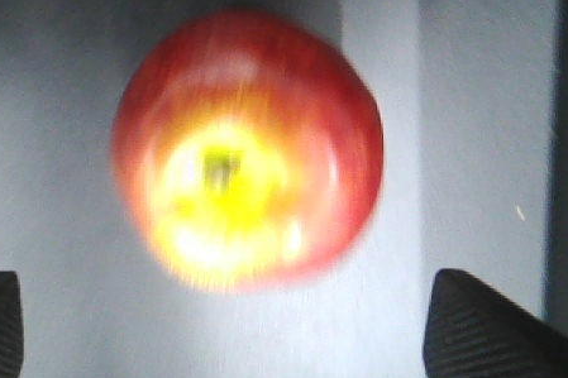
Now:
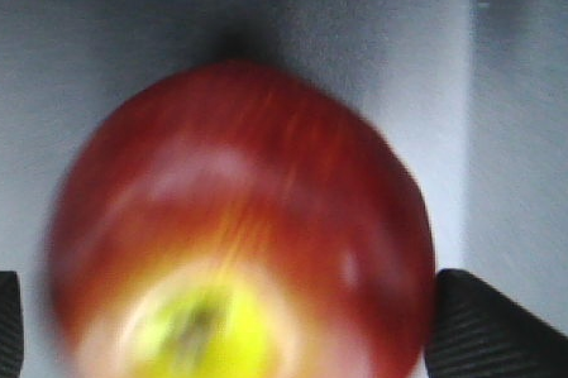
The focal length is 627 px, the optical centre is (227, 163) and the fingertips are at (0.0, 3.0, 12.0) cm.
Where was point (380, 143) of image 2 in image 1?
[341, 58]
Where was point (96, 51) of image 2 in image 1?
[138, 19]
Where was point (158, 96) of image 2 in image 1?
[191, 27]
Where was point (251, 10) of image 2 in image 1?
out of view
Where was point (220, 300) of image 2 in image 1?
[236, 150]
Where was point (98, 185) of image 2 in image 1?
[152, 79]
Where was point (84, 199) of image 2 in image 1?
[143, 89]
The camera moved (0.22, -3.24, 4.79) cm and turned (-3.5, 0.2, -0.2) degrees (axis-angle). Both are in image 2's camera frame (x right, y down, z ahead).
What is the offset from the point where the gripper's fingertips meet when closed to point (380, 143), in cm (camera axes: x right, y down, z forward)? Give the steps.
In image 1: (341, 58)
Lens distortion: small
With the camera's turn undone = (341, 58) rotated by (3.5, -0.2, 0.2) degrees = (341, 19)
Shift in y = 19 - 143 = -124 px
Pixels from centre = 19 - 163 = -144 px
Depth = (focal length * move down - pixels from centre * move ahead) / shift = (627 * (-3.24) - (-144) * 4.79) / (-124) = (-2031.48 - (-689.76)) / (-124) = -1341.72 / (-124) = 10.8 cm
Right of the camera = (x - centre x) * depth / focal length = (380 - 227) * 10.8 / 627 = 2.6 cm
Down from the camera = (y - centre y) * depth / focal length = (143 - 163) * 10.8 / 627 = -0.3 cm
From the fingertips = (right, down, depth) - fingertips = (2.6, -0.3, 10.8) - (0.0, 3.0, 12.0) = (2.6, -3.3, -1.2) cm
Between the fingers? no
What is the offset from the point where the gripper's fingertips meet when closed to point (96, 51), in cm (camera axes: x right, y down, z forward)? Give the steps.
In image 1: (138, 19)
Lens distortion: small
With the camera's turn undone = (138, 19) rotated by (3.5, -0.2, 0.2) degrees = (135, -22)
Shift in y = -22 - 51 = -73 px
Pixels from centre = -22 - 163 = -185 px
Depth = (focal length * move down - pixels from centre * move ahead) / shift = (627 * (-3.24) - (-185) * 4.79) / (-73) = (-2031.48 - (-886.15)) / (-73) = -1145.33 / (-73) = 15.7 cm
Right of the camera = (x - centre x) * depth / focal length = (96 - 227) * 15.7 / 627 = -3.3 cm
Down from the camera = (y - centre y) * depth / focal length = (51 - 163) * 15.7 / 627 = -2.8 cm
From the fingertips = (right, down, depth) - fingertips = (-3.3, -2.8, 15.7) - (0.0, 3.0, 12.0) = (-3.3, -5.8, 3.7) cm
Between the fingers? no
